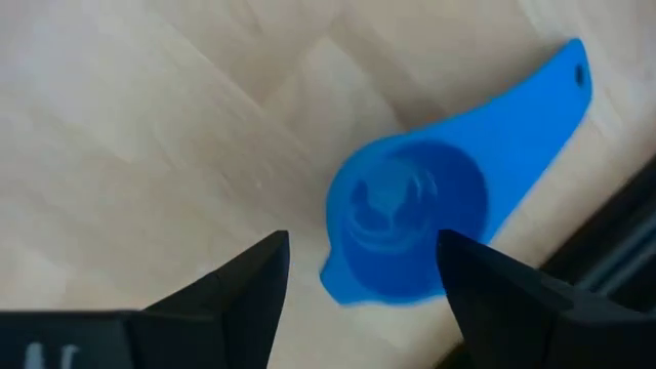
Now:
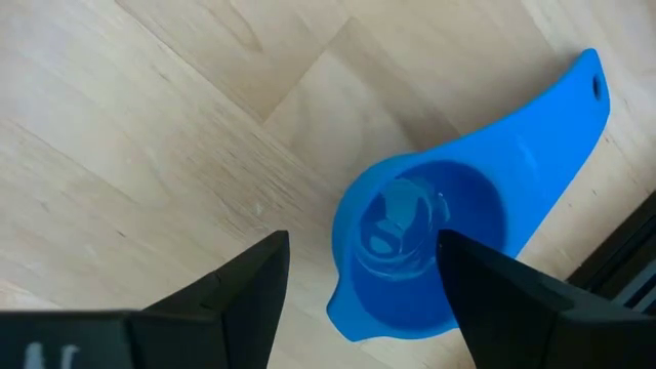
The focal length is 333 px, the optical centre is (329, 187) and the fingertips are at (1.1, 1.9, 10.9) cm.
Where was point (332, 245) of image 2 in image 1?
[326, 220]
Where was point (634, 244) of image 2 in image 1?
[611, 225]
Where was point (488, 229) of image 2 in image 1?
[471, 208]
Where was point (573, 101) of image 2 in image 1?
[556, 88]
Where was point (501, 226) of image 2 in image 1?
[484, 205]
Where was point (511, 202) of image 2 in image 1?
[494, 183]
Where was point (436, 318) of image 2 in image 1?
[423, 288]
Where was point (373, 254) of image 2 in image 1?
[364, 228]
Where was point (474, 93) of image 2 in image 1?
[462, 78]
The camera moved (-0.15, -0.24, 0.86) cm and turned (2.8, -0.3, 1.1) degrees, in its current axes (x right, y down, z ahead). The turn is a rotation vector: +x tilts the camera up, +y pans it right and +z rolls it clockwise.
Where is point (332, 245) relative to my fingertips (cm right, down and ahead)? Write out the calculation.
Match in image 1: (326, 220)
Lens distortion: small
Without the rotation = (326, 220) rotated by (-2.8, 0.3, -1.1) degrees = (329, 237)
Disparity in y = 237 - 245 = -8 px, too small to triangulate
Estimated depth: about 12.0 cm
Right of the camera = (x - centre x) * depth / focal length = (332 - 329) * 12.0 / 333 = 0.1 cm
Down from the camera = (y - centre y) * depth / focal length = (245 - 187) * 12.0 / 333 = 2.1 cm
Offset = (right, down, depth) - fingertips = (0.1, 2.1, 12.0) - (1.1, 1.9, 10.9) = (-1.0, 0.2, 1.1) cm
If I closed now, would that point be between the fingertips? maybe
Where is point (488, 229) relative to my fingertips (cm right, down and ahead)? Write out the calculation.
Match in image 1: (471, 208)
Lens distortion: small
Without the rotation = (471, 208) rotated by (-2.8, 0.3, -1.1) degrees = (474, 222)
Disparity in x = 474 - 488 = -14 px
Pixels from centre = 474 - 329 = 145 px
Depth = (focal length * move right - pixels from centre * move ahead) / disparity = (333 * (-0.15) - 145 * 0.86) / (-14) = (-49.95 - 124.7) / (-14) = -174.65 / (-14) = 12.5 cm
Right of the camera = (x - centre x) * depth / focal length = (488 - 329) * 12.5 / 333 = 6.0 cm
Down from the camera = (y - centre y) * depth / focal length = (229 - 187) * 12.5 / 333 = 1.6 cm
Offset = (right, down, depth) - fingertips = (6.0, 1.6, 12.5) - (1.1, 1.9, 10.9) = (4.9, -0.3, 1.6) cm
If I closed now, would that point be between the fingertips? no
